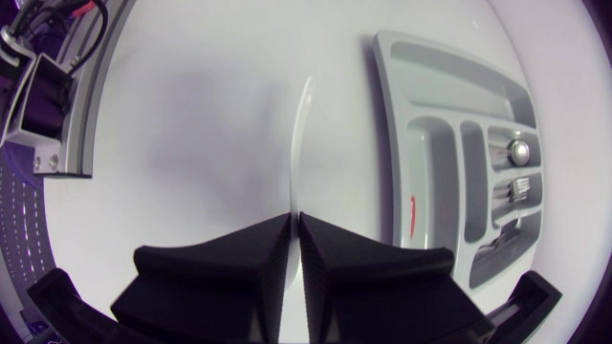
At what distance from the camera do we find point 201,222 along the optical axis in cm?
15.8

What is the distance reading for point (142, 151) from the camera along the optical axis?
15.4 cm

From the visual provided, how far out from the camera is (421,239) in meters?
0.186

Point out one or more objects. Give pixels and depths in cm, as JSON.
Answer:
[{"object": "organizer", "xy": [430, 134], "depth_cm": 18.8}]

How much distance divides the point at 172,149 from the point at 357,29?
0.223 m

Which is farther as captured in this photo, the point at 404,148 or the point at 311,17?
the point at 311,17

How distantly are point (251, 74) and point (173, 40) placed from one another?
96mm

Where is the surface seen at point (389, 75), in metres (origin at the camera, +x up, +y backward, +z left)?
(0.074, -0.165, -0.079)

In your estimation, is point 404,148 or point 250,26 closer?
point 404,148

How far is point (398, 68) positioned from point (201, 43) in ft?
0.673

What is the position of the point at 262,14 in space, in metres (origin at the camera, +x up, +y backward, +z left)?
(0.152, -0.187, 0.036)

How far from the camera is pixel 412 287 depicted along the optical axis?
0.121 ft

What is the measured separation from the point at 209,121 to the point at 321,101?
0.097m

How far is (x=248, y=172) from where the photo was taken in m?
0.169

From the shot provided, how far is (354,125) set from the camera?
18.8 cm

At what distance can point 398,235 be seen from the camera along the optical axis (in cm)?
15.4

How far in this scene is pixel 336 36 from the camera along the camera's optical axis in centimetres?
19.7
